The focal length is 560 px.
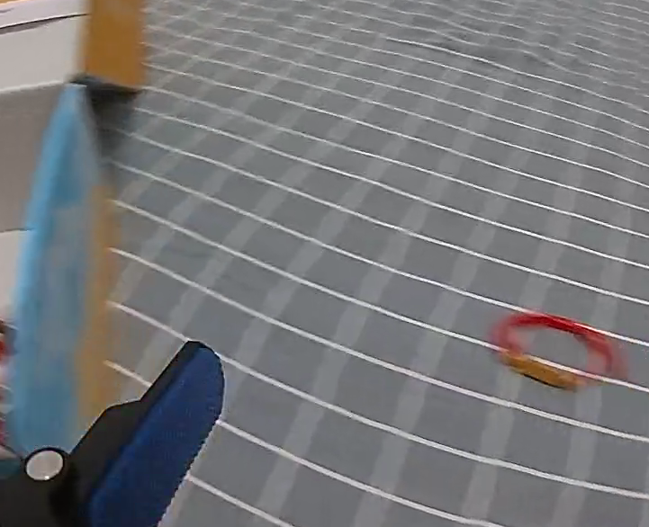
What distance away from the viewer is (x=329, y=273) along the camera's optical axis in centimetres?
36.6

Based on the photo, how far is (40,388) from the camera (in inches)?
8.25

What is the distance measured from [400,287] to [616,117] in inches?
13.30

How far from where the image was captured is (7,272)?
362mm

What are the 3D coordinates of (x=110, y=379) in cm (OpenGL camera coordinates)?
(-13.2, -7.1, -31.6)

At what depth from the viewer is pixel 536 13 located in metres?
0.662

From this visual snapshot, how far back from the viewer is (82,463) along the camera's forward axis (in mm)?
79

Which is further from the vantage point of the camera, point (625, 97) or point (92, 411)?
point (625, 97)

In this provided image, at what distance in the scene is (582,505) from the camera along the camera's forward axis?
25.5 cm

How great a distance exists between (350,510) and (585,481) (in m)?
0.127

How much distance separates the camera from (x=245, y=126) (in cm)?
47.5

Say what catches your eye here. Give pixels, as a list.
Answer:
- red string bracelet (557, 356)

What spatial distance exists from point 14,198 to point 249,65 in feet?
0.956

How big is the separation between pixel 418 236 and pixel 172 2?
1.660 feet

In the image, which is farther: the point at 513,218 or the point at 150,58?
the point at 150,58

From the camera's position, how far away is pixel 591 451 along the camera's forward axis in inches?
10.81

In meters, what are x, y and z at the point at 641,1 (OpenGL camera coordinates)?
(0.483, 0.411, -0.693)
